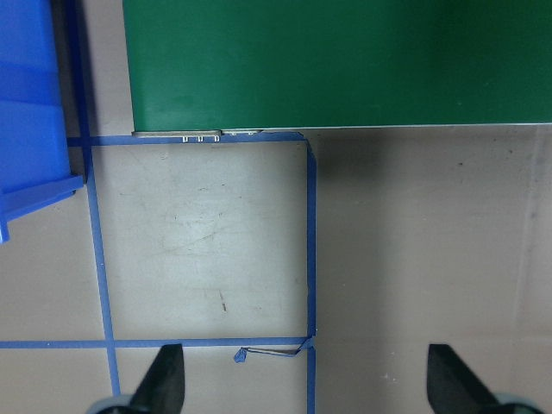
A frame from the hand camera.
Q1. Camera-to-point 78,324 range in centimetres?
A1. 47.4

Q2. How far is point 61,45 from where the picture was taken in centimetres?
A2. 40.7

Q3. How far does the camera sit from point 132,34 in centimetres?
A3. 34.0

Q4. Which is nearest the camera out of point 354,89 and point 306,254?
A4. point 354,89

Q5. please estimate depth for point 357,315
[centimetres]
A5. 47.0

Q6. i need the depth for point 268,362
[centimetres]
A6. 48.3

